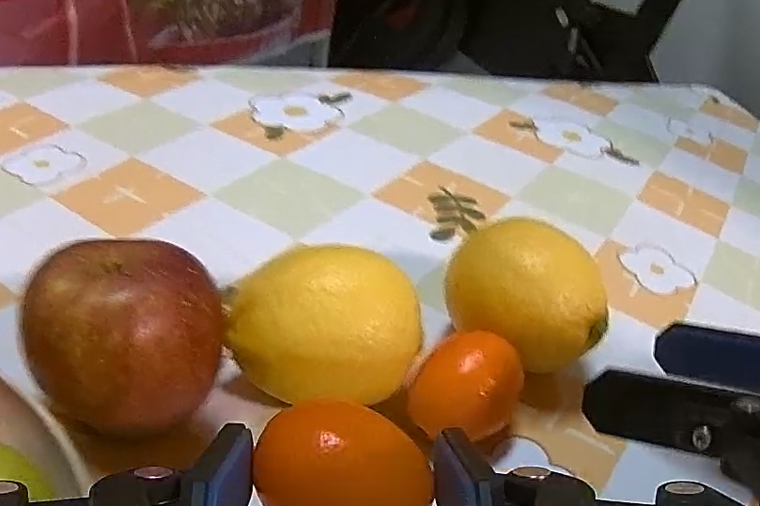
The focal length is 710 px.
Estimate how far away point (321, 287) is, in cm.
21.6
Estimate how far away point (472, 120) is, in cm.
43.8
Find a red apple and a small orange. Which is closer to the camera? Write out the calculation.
Red apple: at (120, 321), depth ≈ 18.7 cm
Small orange: at (345, 483), depth ≈ 13.6 cm
Depths: 13.6 < 18.7
Answer: small orange
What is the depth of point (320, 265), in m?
0.220
